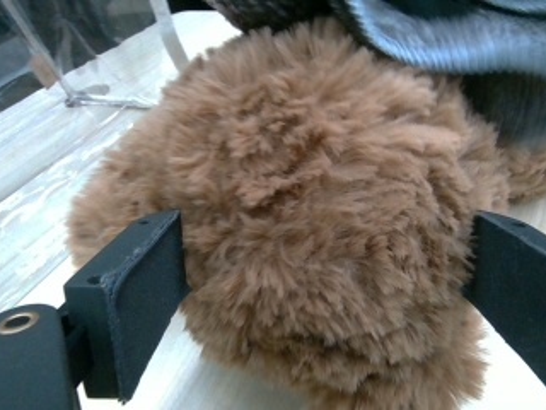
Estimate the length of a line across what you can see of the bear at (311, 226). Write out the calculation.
Actual span ≈ 10.0 cm
Edge pixels: (241, 367), (395, 62)
Apparent span = √((395 - 241)² + (367 - 62)²) = 342 px
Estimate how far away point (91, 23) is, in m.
0.283
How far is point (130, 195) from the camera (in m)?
0.102
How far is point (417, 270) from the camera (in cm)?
9.1
